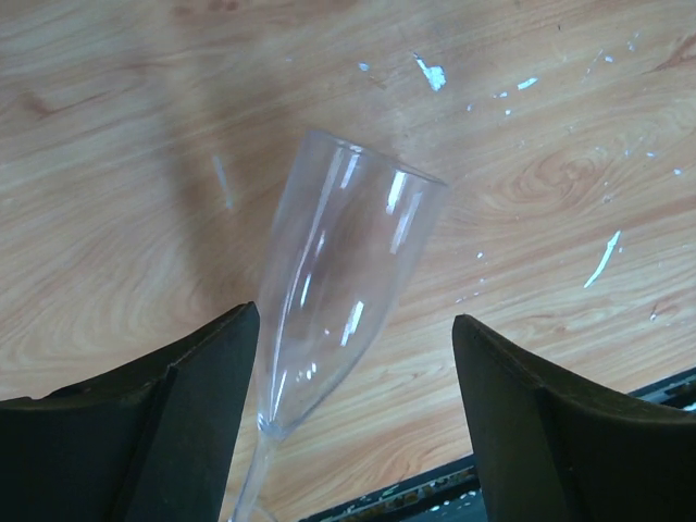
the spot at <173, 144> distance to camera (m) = 0.159
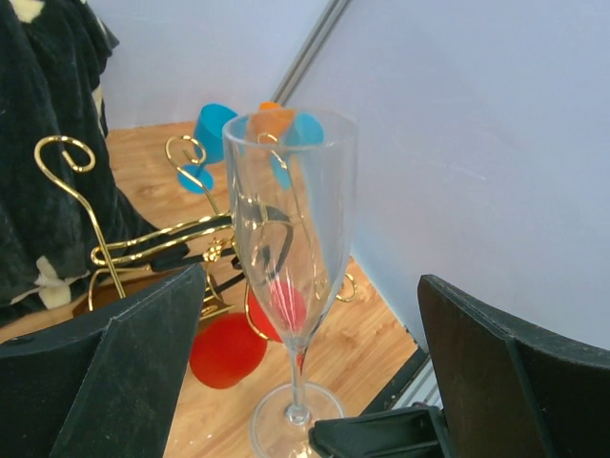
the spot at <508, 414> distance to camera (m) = 0.079
